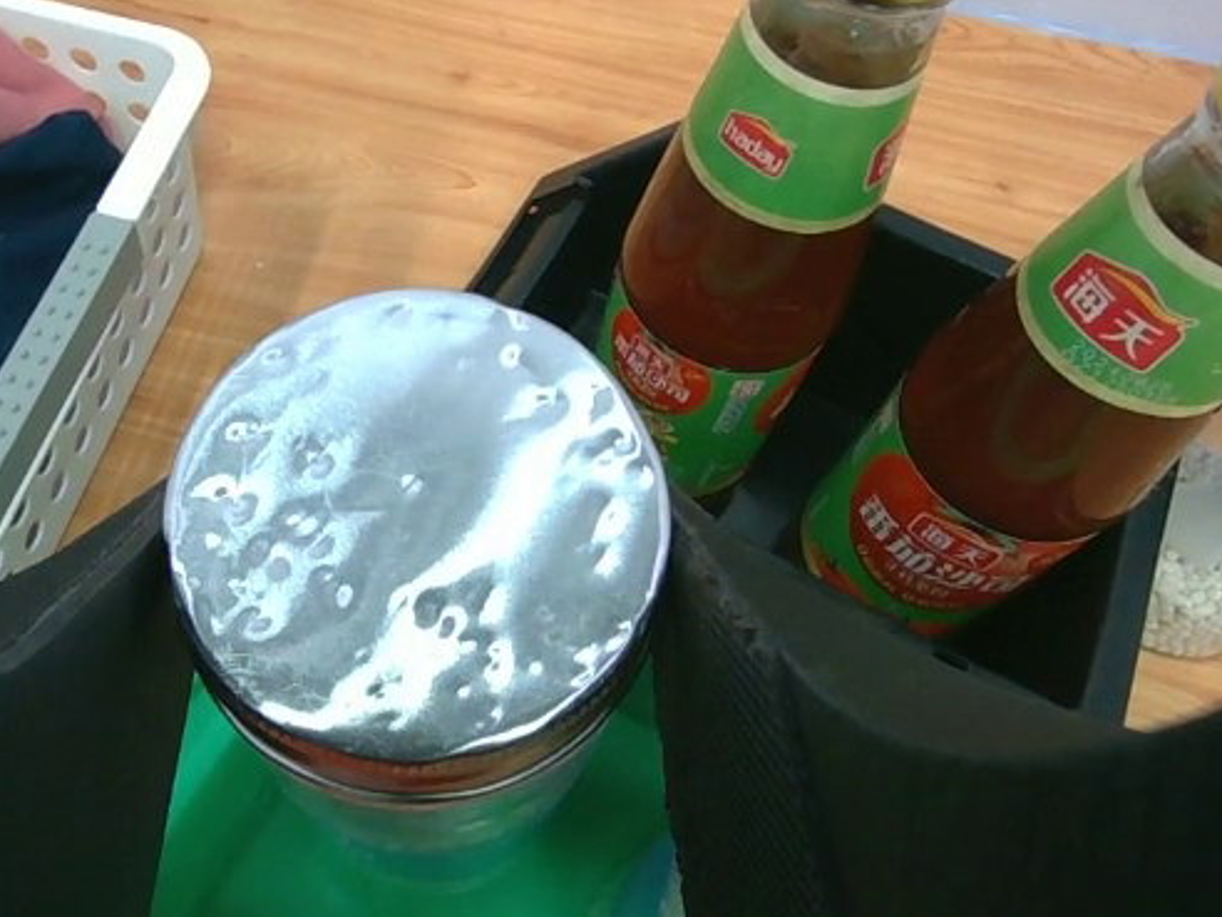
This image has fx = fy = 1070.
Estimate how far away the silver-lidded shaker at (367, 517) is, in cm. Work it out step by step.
Physical size ≈ 5.7 cm
Opposite edges: (209, 393), (609, 708)
Size in pixels = √((609 − 209)² + (708 − 393)²) = 509 px
Distance = focal length × physical size ÷ size in pixels = 1070 × 5.7 ÷ 509 = 12.0 cm
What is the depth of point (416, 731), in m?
0.104
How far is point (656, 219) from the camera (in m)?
0.232
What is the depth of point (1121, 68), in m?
0.434
